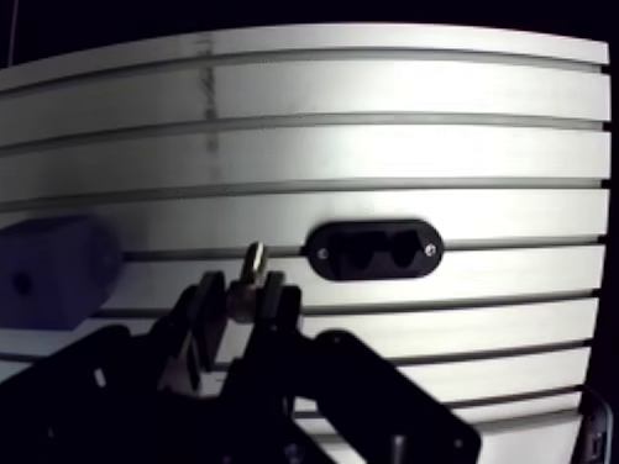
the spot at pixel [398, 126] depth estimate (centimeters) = 34.3
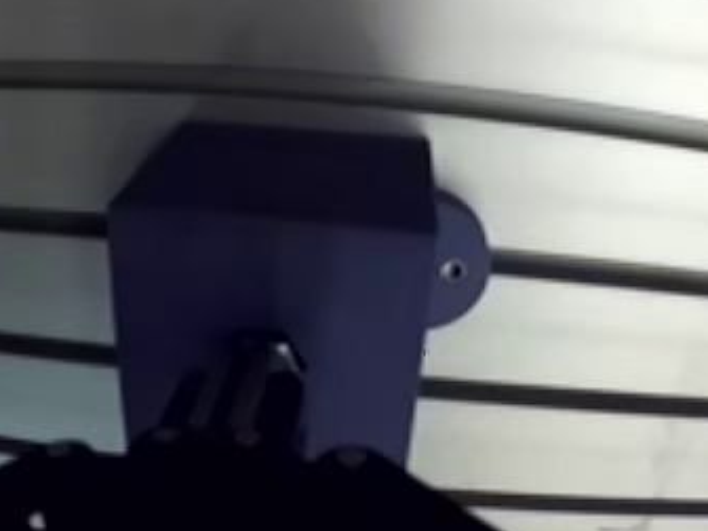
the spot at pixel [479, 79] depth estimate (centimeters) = 22.6
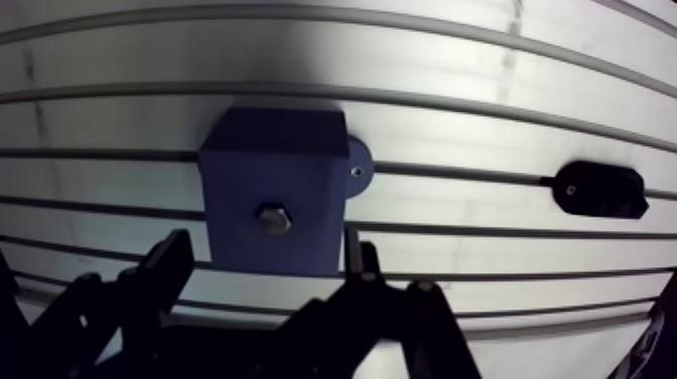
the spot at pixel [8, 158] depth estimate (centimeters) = 25.0
